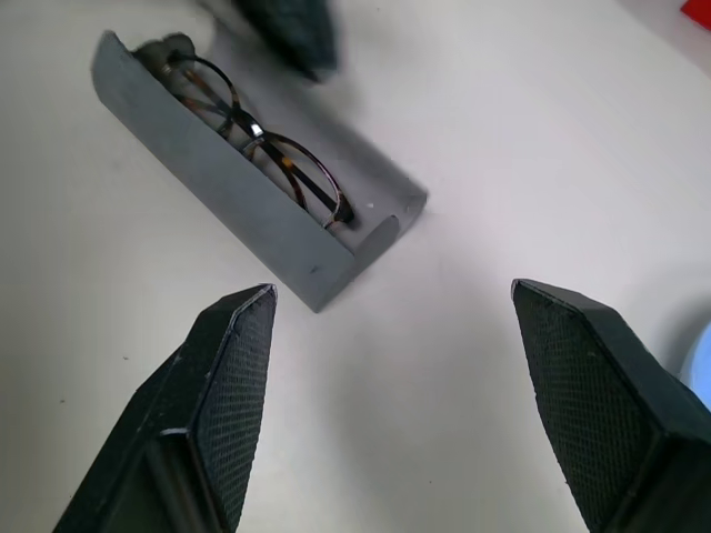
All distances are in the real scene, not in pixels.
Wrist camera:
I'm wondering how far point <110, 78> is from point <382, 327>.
My estimate is 16.3 cm.
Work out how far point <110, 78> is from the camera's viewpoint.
I'd say 19.3 cm.
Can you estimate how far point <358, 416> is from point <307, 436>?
Roughly 2.1 cm.
